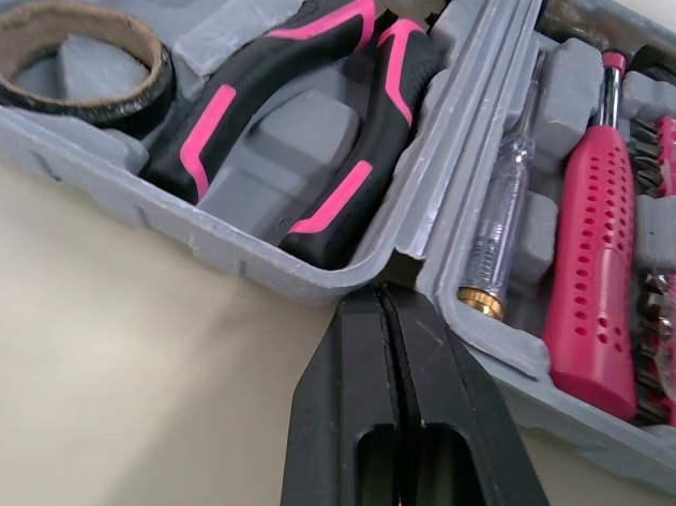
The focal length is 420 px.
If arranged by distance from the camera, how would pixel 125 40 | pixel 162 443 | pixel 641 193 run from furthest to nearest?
pixel 641 193, pixel 125 40, pixel 162 443

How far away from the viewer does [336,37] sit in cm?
13.1

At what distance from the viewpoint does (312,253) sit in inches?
3.66

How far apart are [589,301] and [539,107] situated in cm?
7.8

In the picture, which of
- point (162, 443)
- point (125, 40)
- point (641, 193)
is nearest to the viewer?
point (162, 443)

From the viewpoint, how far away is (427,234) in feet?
0.329

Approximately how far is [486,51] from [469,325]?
10.6 centimetres

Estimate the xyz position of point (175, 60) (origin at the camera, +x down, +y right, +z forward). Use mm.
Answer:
(-54, -45, 116)

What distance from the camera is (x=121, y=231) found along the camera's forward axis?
0.102 m

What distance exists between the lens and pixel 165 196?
3.44 inches

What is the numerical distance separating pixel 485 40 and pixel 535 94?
27mm

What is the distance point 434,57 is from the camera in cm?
13.8

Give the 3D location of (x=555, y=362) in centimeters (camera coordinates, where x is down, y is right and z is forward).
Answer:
(2.4, 4.9, 9.2)

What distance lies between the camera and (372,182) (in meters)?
0.104

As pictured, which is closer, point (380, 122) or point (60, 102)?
point (60, 102)

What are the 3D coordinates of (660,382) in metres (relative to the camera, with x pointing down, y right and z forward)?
(0.031, 0.077, 0.099)

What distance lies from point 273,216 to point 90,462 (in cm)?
6.5

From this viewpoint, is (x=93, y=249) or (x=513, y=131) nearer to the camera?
(x=93, y=249)

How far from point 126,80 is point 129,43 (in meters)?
0.013

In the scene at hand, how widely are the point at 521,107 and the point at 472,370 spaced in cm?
10.8

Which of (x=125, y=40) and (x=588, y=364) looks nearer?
(x=588, y=364)

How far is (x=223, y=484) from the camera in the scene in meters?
0.083

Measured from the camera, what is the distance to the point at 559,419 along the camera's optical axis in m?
0.088
